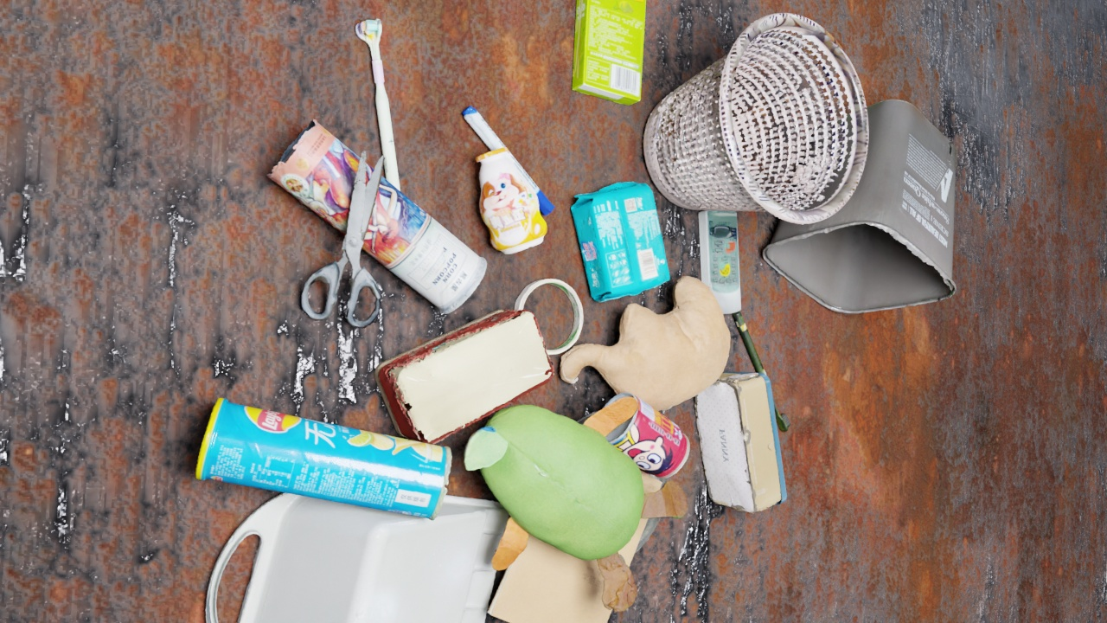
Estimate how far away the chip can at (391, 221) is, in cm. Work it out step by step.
Edges: (289, 145), (470, 295)
Real span parallel to the image plane ≈ 22.7 cm
Span in the image = √((470 - 289)² + (295 - 145)²) = 235 px
Focal length ≈ 790 px
Distance = focal length · real span / span in the image = 790 · 22.7 / 235 = 76.3 cm
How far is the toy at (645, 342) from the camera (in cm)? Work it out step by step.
Edges: (563, 381), (717, 301)
Real span parallel to the image plane ≈ 20.5 cm
Span in the image = √((717 - 563)² + (381 - 301)²) = 174 px
Distance = focal length · real span / span in the image = 790 · 20.5 / 174 = 93.1 cm
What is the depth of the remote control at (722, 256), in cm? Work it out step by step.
Edges: (720, 211), (724, 313)
Real span parallel to the image plane ≈ 13.3 cm
Span in the image = √((724 - 720)² + (313 - 211)²) = 102 px
Distance = focal length · real span / span in the image = 790 · 13.3 / 102 = 103.0 cm
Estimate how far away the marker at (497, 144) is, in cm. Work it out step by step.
Edges: (465, 108), (550, 213)
Real span parallel to the image plane ≈ 14.9 cm
Span in the image = √((550 - 465)² + (213 - 108)²) = 135 px
Distance = focal length · real span / span in the image = 790 · 14.9 / 135 = 87.2 cm
